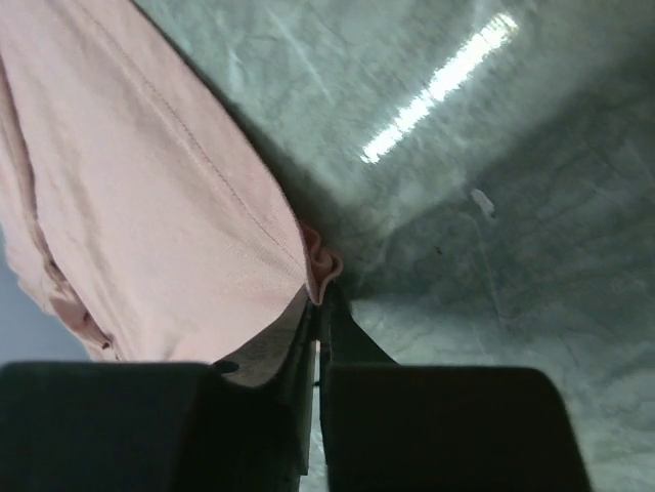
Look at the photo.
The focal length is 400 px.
> 4 cm — is the spot at pixel (559, 83) closer than that to the camera?
A: Yes
B: No
B
> What distance separates the spot at pixel (247, 194) from the camera?
A: 14.5 cm
B: 21.9 cm
A
> Out of the spot at pixel (260, 51) and the spot at pixel (364, 274), which is closer in?
A: the spot at pixel (364, 274)
B: the spot at pixel (260, 51)
B
> Checking: how far is the spot at pixel (166, 330) from my camera right now?
A: 28.1 cm
B: 55.2 cm
A
> In this picture, how far from the camera is the spot at pixel (423, 83)?
A: 77.7 cm
B: 18.6 cm
C: 9.1 cm
D: 38.0 cm
C
> From where this photo was taken, how far away is the spot at pixel (254, 22)?
A: 25.6 cm
B: 11.0 cm
C: 16.7 cm
B
